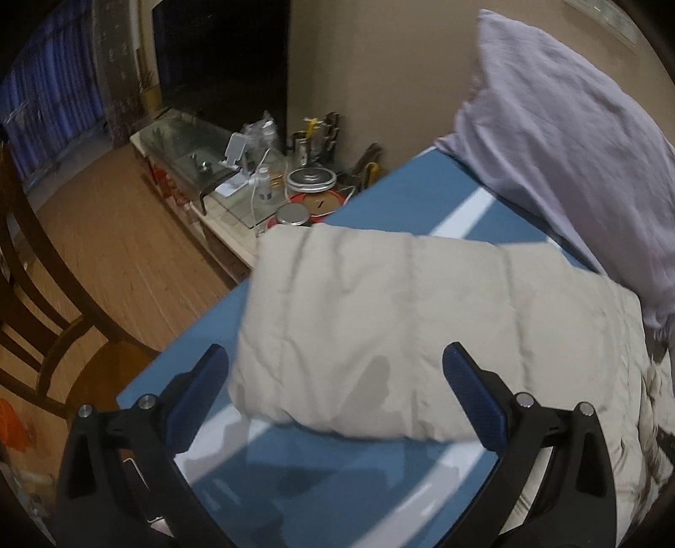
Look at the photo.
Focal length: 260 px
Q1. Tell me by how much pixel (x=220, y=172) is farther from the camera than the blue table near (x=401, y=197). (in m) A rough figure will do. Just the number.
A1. 0.47

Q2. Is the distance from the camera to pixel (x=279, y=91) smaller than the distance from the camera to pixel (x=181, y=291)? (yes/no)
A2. Yes

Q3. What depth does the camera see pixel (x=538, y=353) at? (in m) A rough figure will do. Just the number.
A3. 0.16

